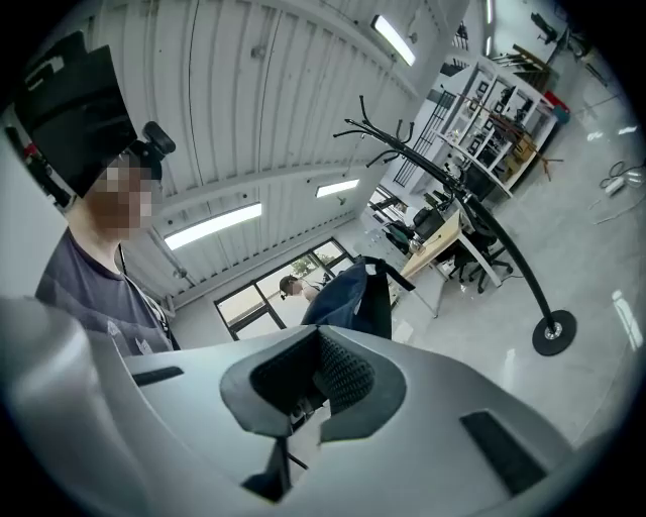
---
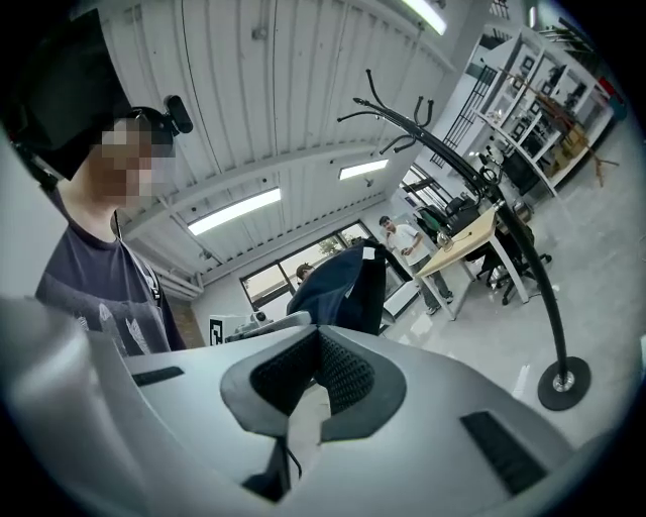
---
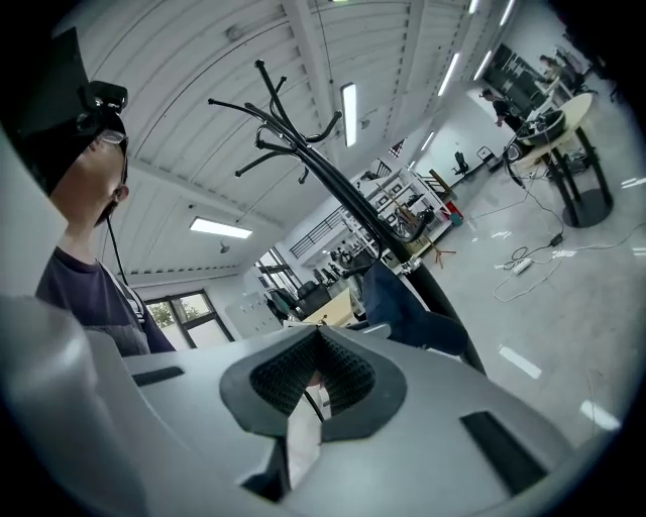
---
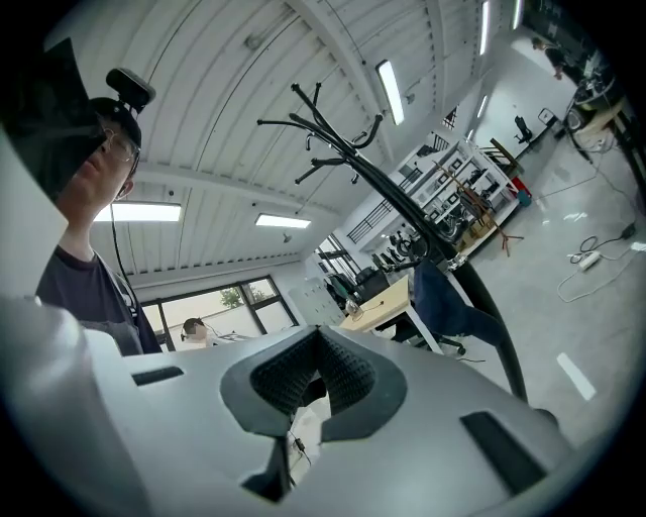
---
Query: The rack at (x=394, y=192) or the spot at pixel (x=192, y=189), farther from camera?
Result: spot at pixel (x=192, y=189)
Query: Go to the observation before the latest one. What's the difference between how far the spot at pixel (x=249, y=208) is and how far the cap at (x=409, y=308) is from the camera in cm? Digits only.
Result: 245
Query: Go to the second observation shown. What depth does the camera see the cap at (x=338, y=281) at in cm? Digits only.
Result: 20
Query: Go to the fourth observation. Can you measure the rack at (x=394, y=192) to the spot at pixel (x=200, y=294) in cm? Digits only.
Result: 372
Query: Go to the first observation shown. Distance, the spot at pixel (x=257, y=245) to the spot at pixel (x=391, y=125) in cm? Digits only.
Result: 412
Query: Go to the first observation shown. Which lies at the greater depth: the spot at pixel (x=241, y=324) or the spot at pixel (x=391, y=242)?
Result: spot at pixel (x=391, y=242)
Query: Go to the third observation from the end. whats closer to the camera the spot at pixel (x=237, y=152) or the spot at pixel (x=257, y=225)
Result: spot at pixel (x=237, y=152)
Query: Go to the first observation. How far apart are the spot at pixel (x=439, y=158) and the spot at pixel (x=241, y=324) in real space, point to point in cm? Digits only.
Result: 1056
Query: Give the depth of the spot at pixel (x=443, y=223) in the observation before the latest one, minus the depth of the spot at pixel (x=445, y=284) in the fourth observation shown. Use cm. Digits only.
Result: 298
